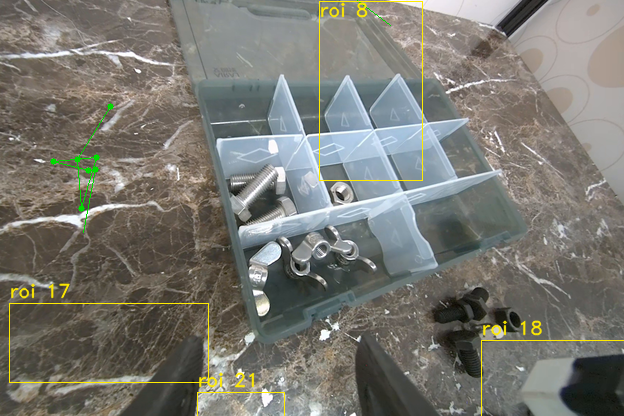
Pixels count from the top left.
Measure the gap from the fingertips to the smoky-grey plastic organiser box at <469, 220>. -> around 31.2 cm
